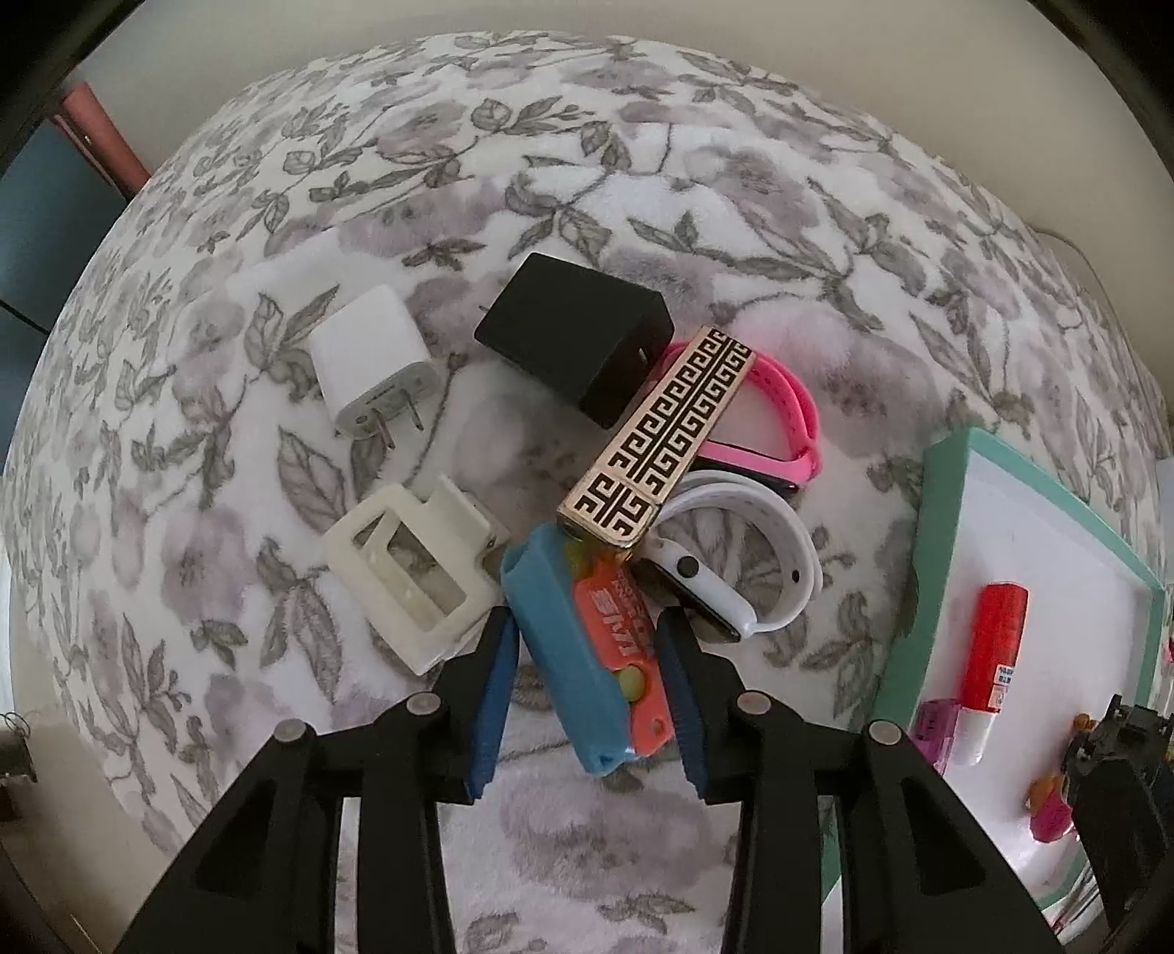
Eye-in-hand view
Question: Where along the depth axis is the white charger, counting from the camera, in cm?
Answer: It's 13.3 centimetres away.

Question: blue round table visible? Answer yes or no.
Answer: no

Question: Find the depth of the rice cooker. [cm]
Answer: The camera can't see the rice cooker from here.

